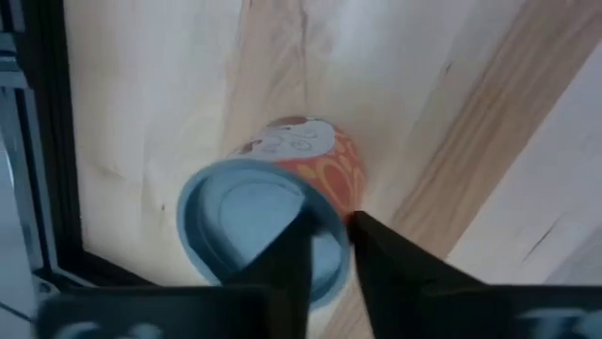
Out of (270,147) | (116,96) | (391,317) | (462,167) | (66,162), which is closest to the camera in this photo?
(391,317)

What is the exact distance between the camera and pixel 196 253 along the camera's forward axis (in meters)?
0.11

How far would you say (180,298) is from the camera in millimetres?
35

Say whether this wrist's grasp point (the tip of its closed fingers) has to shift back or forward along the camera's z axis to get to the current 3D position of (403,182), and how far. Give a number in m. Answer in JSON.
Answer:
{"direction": "forward", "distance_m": 0.036}

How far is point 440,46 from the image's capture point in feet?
0.39

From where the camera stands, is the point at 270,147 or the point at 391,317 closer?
the point at 391,317

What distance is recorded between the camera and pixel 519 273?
0.481ft

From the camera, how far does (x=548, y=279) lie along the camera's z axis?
0.14m

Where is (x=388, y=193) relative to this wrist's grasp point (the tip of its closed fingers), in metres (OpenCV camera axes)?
(0.031, -0.009, 0.040)

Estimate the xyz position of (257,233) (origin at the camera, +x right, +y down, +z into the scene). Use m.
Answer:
(-0.017, 0.022, 0.112)

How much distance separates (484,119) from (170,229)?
188mm

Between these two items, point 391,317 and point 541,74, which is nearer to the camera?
point 391,317

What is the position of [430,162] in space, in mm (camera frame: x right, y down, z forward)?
(57, -5, 138)

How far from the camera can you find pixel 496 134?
0.415 ft

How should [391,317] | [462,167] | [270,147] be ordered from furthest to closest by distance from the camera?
[462,167] → [270,147] → [391,317]

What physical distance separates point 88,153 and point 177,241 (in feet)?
0.26

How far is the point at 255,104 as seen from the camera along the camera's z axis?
0.494 ft

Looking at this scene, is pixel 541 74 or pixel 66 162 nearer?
pixel 541 74

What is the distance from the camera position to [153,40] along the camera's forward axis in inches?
5.96

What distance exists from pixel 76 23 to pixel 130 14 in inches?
1.38

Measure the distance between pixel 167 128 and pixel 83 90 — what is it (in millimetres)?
57

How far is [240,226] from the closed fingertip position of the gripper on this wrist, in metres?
0.03

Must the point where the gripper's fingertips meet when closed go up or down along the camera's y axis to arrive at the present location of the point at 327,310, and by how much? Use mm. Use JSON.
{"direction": "down", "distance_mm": 66}

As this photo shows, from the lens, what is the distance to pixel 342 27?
0.13 m

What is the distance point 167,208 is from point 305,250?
147 millimetres

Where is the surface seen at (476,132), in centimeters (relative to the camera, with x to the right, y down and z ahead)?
(7.3, -1.7, 12.8)
